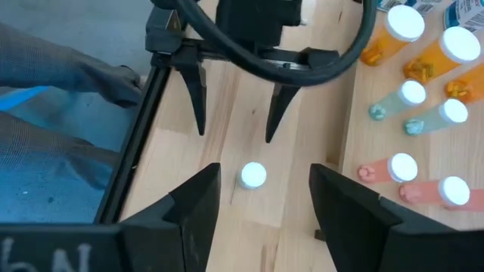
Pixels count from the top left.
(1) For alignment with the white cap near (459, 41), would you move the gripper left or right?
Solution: right
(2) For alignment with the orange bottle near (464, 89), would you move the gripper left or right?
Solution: right
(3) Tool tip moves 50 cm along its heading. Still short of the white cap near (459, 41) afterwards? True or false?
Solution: false
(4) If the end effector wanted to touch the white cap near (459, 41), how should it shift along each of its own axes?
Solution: 9.5 in to the right; 2.3 in up; 8.0 in forward
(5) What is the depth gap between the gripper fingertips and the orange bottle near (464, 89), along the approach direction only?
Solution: 8.7 in
